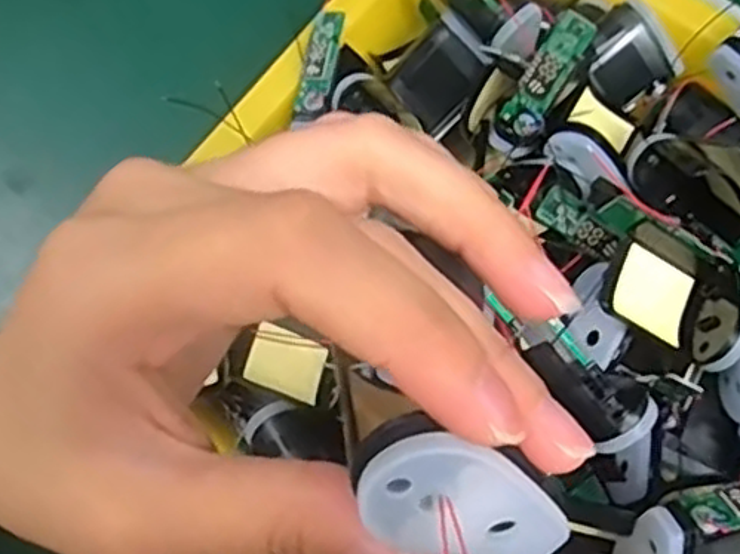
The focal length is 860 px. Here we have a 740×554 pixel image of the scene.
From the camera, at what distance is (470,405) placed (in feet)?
0.377

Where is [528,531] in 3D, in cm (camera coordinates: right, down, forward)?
(2.5, 4.0, 13.1)

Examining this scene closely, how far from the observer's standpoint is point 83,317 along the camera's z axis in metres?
0.127

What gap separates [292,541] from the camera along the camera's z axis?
13.7cm

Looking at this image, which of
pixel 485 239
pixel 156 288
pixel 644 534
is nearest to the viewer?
pixel 156 288

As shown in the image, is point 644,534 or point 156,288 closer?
point 156,288

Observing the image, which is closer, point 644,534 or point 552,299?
point 552,299

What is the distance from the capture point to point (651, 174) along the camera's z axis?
0.985 feet

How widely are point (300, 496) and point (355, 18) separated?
0.837 feet

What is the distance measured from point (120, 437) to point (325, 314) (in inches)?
1.97

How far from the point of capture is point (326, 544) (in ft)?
0.442

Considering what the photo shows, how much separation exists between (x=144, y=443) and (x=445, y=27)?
0.801 ft

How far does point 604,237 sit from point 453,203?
0.145 metres

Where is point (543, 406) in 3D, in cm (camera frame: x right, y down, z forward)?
(2.6, 2.0, 12.9)

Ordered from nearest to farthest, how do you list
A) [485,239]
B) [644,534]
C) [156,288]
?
1. [156,288]
2. [485,239]
3. [644,534]

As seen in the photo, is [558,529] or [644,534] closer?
[558,529]

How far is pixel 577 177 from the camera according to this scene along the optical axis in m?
0.305

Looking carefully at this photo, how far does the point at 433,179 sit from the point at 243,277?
4.5 cm

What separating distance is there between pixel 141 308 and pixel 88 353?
1.3 centimetres

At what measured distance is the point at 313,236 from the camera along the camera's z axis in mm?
112

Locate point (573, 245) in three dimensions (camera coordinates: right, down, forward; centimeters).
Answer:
(6.6, -1.0, 28.0)

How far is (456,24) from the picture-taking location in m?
0.344

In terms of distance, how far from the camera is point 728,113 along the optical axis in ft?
1.096
